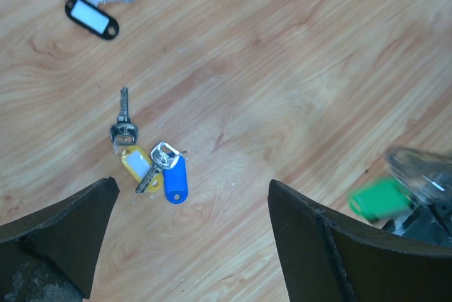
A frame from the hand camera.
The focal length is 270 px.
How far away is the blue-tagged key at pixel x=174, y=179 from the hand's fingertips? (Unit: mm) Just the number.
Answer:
107
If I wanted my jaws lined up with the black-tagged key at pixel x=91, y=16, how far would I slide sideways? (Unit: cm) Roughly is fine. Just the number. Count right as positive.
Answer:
-9
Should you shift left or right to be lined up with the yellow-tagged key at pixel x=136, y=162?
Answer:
left
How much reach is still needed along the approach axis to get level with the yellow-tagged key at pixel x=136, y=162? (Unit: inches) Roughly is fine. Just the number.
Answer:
3
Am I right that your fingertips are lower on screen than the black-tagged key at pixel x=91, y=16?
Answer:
yes
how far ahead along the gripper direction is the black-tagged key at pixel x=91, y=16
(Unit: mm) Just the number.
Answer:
161
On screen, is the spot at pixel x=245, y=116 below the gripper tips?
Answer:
no
